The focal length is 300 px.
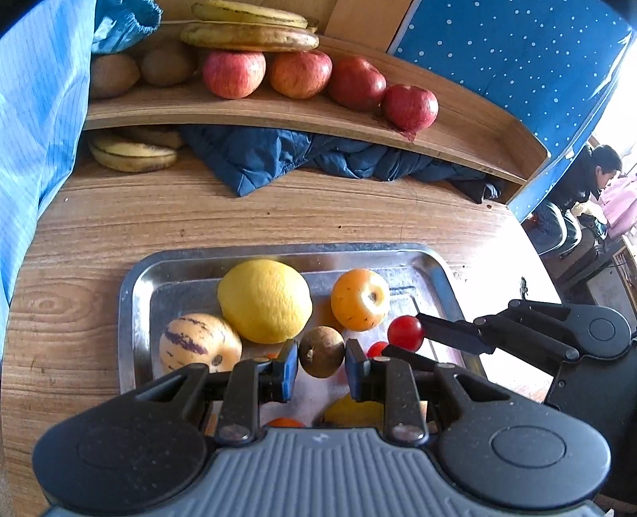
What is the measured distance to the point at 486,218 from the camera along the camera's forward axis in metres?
0.412

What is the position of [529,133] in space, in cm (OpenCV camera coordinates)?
(37.5, -25.8, 38.9)

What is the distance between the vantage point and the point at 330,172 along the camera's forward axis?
1.101ft

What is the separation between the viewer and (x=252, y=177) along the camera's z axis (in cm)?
28.1

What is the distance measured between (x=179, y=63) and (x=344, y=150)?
0.212 m

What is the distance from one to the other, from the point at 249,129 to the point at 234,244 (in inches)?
4.72

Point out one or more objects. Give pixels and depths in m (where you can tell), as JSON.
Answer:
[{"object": "dark blue quilted cloth", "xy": [279, 159], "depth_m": 0.296}, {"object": "curved wooden shelf", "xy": [247, 115], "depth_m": 0.247}, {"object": "wooden tabletop", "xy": [120, 223], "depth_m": 0.220}, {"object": "seated person", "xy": [577, 191]}]

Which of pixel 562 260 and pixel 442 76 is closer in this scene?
pixel 442 76

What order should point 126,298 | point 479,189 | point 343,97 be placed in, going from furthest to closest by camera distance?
point 479,189
point 343,97
point 126,298

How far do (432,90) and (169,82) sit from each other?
35.4 cm

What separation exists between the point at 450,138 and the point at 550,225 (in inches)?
54.21

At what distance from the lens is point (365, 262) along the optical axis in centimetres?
27.6

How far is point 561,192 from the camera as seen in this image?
1342 millimetres

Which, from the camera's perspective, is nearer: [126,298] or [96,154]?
[126,298]

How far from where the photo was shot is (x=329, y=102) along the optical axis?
30.5 cm

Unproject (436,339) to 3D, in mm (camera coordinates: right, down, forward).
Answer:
(75, 42, 181)

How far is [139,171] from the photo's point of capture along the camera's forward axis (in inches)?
9.90

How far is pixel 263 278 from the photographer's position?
7.08 inches
